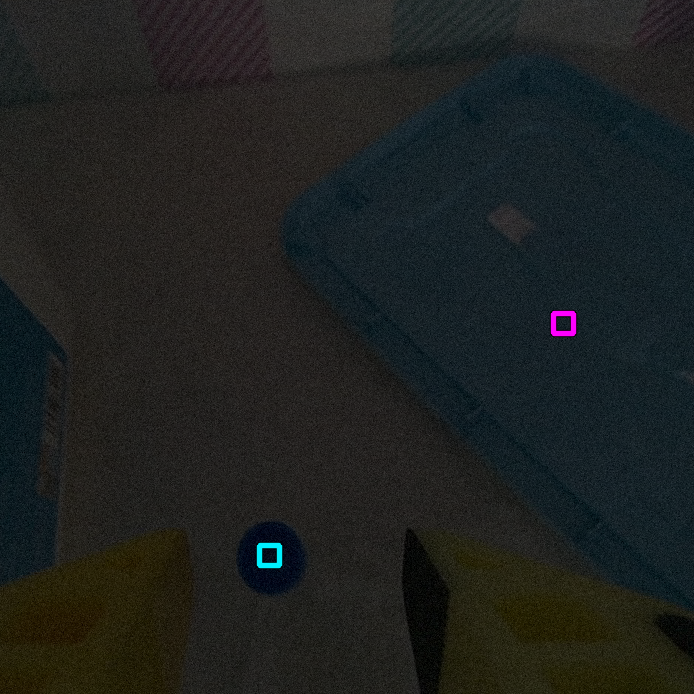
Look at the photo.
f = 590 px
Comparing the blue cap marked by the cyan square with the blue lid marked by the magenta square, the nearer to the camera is the blue cap.
